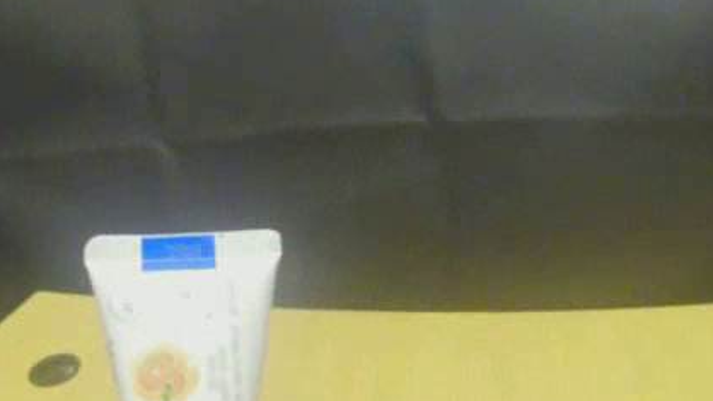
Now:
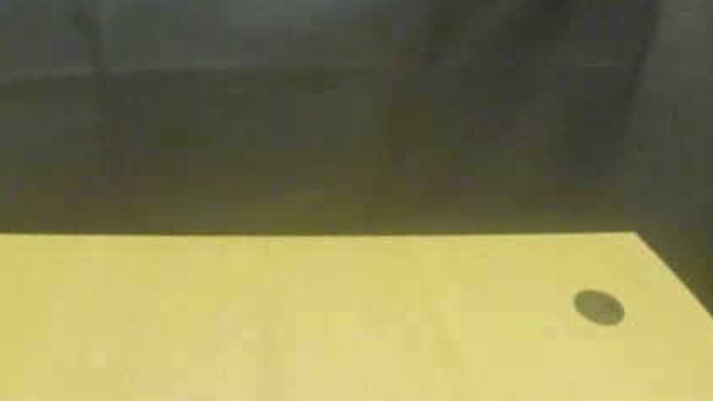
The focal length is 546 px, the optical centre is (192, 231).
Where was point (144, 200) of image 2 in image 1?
[480, 269]
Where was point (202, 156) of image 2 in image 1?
[553, 218]
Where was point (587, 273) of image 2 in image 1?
out of view
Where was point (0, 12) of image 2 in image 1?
[303, 43]
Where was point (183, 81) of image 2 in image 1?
[535, 128]
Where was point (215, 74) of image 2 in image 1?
[572, 120]
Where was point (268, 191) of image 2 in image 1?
[620, 259]
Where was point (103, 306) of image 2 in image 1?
out of view
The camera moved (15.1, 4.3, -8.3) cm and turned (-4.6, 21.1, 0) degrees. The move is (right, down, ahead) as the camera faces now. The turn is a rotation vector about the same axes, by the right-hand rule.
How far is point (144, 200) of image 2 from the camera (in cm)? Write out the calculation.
Match in image 1: (480, 269)
Lens distortion: too large to triangulate
Depth ≈ 66.0 cm
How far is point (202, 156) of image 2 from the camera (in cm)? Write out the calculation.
Match in image 1: (553, 218)
Lens distortion: too large to triangulate
Depth ≈ 61.4 cm
